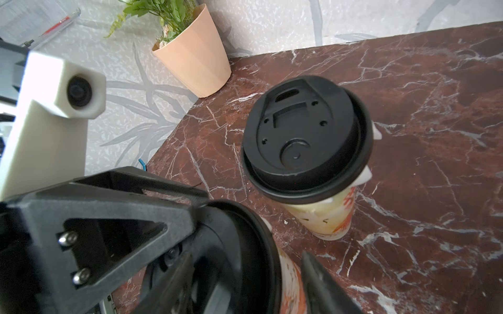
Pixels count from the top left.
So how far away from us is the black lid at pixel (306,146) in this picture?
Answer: ~10.7 cm.
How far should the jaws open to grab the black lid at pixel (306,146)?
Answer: ~8.1 cm.
